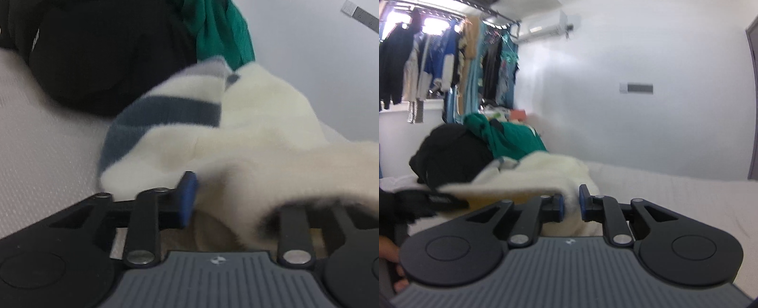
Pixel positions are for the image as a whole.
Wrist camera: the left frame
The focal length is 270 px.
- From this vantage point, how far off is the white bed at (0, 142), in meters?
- 0.248 m.
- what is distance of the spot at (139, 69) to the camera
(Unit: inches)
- 13.4 in.
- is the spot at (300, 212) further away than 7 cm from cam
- Yes.
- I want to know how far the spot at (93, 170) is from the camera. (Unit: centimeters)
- 28.1 cm.
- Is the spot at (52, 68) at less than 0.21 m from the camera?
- No.
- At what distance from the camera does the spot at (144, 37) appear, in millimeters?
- 324 mm.
